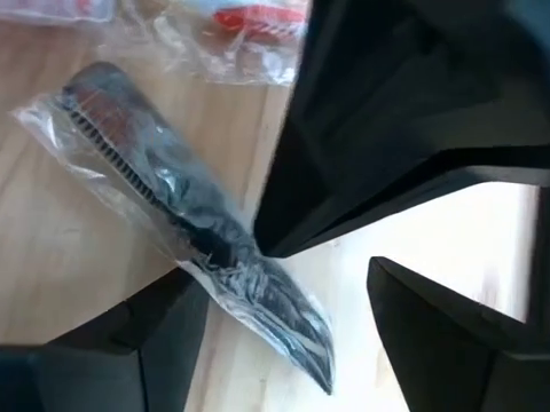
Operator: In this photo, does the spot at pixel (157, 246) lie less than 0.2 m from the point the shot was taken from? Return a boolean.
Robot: true
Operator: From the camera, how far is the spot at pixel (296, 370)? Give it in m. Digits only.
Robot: 0.145
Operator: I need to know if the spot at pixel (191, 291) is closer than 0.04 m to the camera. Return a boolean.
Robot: false
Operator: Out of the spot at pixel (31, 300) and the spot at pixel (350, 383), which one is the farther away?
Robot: spot at pixel (350, 383)
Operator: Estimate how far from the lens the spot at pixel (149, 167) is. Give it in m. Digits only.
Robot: 0.102
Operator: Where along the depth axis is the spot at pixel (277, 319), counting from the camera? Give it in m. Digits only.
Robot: 0.132
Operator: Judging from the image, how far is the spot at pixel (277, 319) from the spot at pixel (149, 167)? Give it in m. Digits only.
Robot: 0.069
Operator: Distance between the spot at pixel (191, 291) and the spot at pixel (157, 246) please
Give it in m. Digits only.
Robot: 0.028
